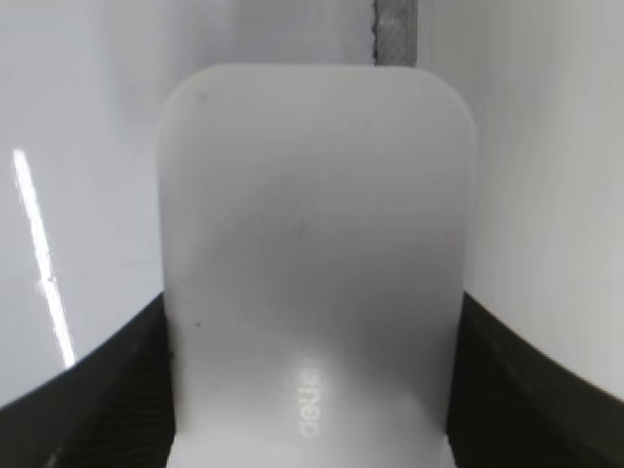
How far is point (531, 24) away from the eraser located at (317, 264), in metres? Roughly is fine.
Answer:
0.13 metres
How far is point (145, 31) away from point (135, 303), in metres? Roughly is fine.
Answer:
0.10 metres
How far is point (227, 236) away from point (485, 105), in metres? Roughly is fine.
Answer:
0.12 metres
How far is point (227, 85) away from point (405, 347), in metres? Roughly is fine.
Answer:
0.06 metres
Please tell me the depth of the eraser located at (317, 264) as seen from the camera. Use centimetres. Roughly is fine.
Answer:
10 centimetres
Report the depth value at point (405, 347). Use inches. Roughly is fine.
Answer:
4 inches
